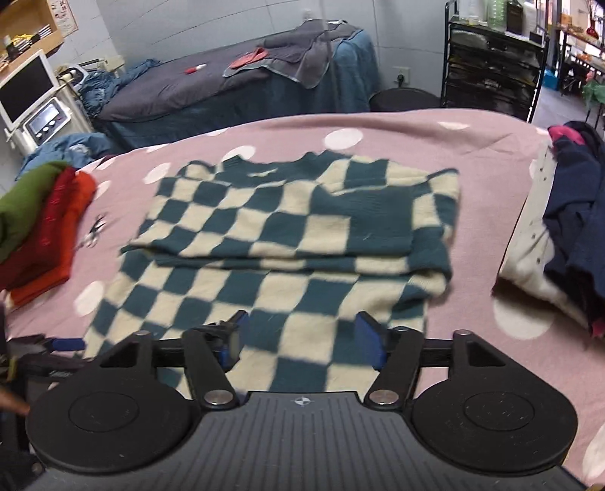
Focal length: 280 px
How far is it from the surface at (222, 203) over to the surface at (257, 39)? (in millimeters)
1314 mm.

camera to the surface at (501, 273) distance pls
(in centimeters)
20.1 cm.

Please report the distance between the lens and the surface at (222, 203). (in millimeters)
402 mm.

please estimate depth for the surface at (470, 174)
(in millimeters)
318 mm.

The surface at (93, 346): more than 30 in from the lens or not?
No.

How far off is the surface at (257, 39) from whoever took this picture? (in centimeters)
118.1 cm.

